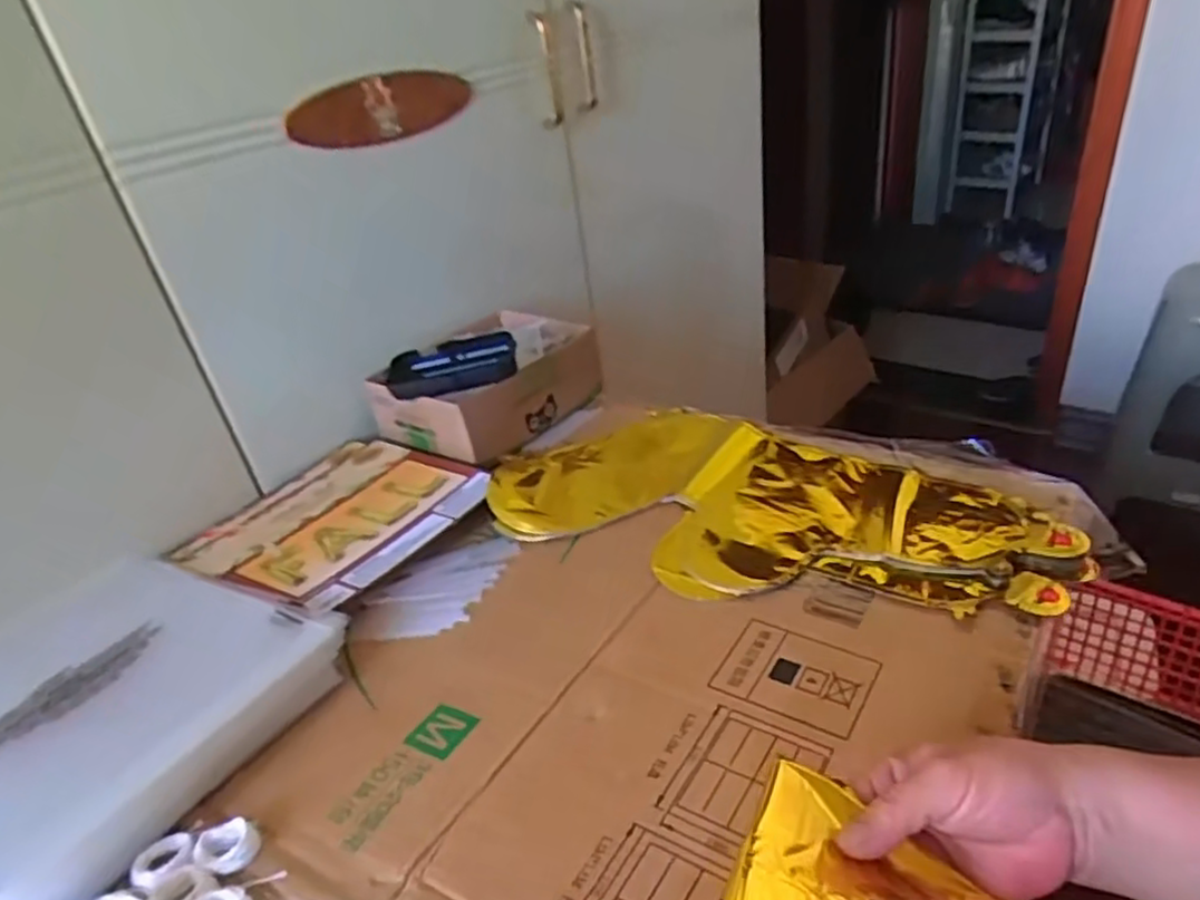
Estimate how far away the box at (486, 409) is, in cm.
73.6
